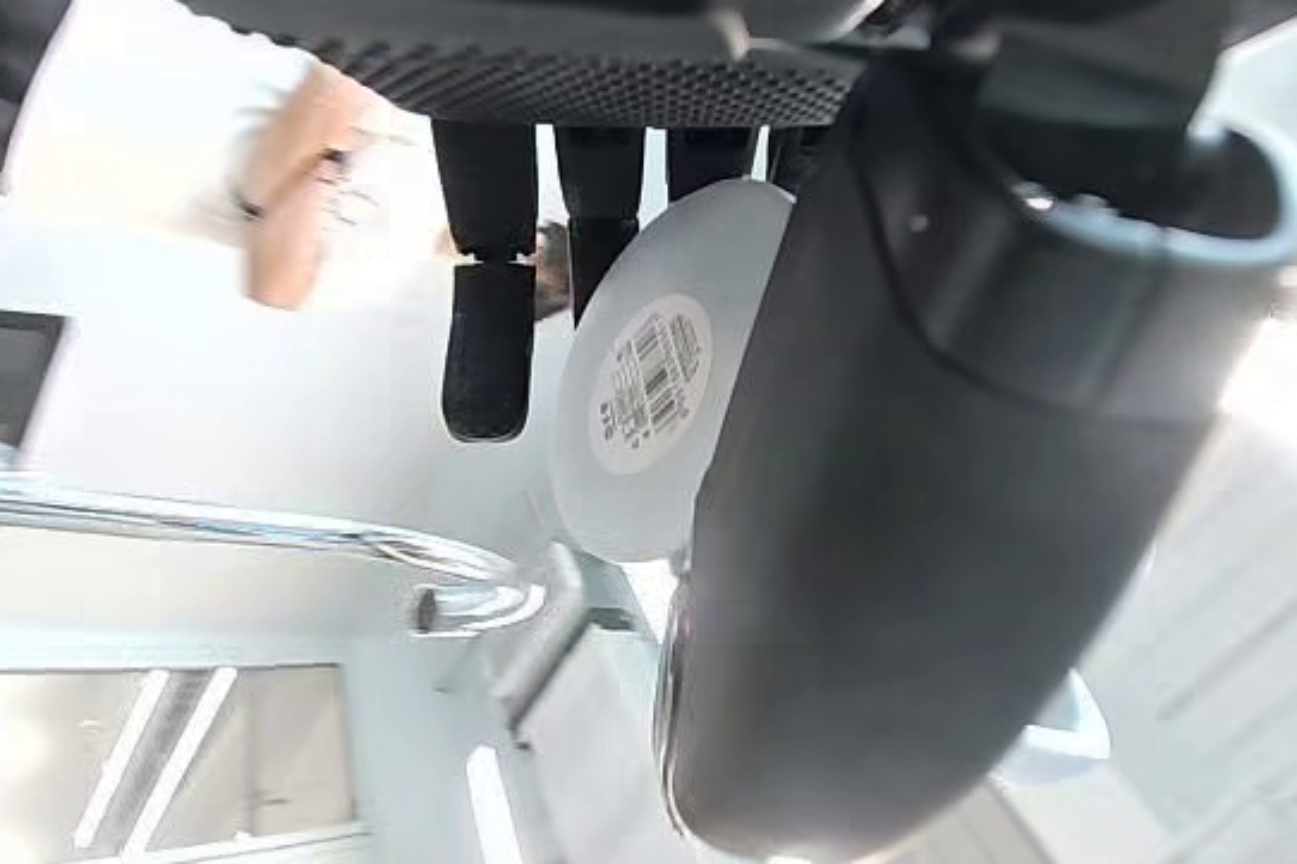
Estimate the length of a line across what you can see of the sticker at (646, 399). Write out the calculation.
True size ≈ 3.1 cm
Opposite edges: (629, 471), (673, 295)
Size in the image = √((673 - 629)² + (471 - 295)²) = 181 px
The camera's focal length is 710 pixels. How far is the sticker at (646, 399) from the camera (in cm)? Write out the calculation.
Depth = focal length × true size / size in the image = 710 × 3.1 / 181 = 12.2 cm
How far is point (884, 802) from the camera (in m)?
0.070
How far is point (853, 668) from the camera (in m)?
0.062
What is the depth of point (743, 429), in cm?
6.5
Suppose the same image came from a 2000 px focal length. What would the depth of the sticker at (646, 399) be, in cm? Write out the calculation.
Depth = focal length × true size / size in the image = 2000 × 3.1 / 181 = 34.3 cm
